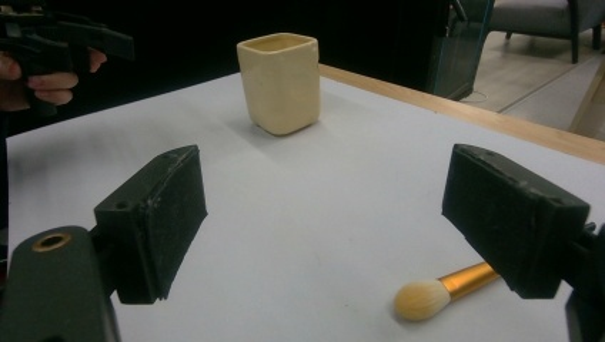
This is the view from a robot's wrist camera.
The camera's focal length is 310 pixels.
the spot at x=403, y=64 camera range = 1507 mm.
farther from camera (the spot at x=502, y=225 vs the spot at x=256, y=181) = The spot at x=256, y=181.
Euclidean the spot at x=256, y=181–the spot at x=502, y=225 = 277 mm.
